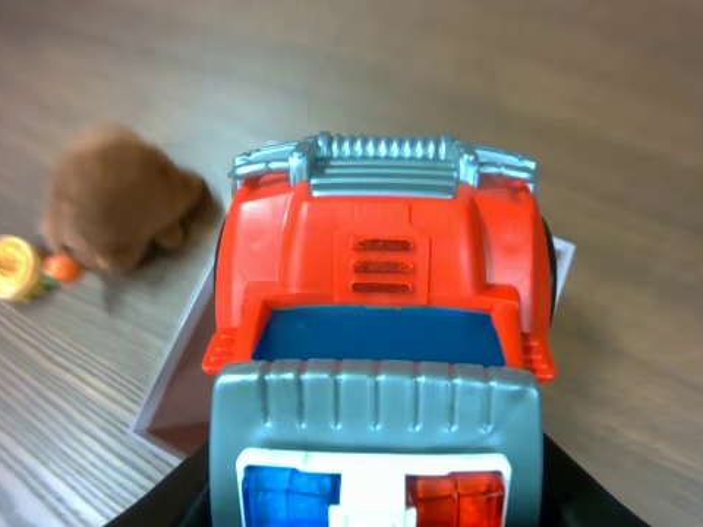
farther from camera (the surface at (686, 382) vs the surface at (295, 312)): the surface at (686, 382)
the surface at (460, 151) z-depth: 8 cm
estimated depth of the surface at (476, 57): 40 cm
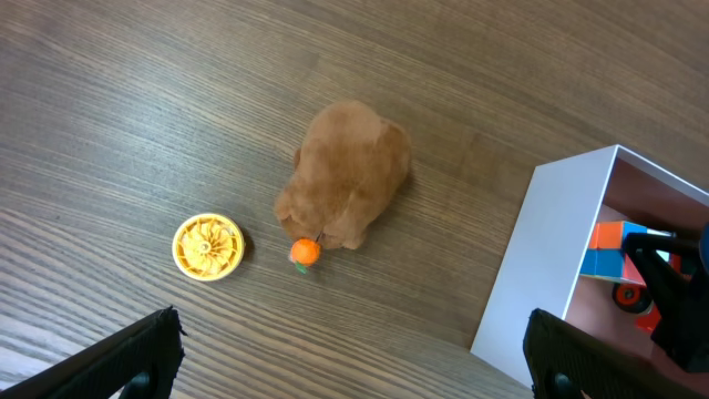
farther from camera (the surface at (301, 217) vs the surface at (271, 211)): the surface at (271, 211)
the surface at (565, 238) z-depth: 27 cm
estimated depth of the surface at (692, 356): 21 cm
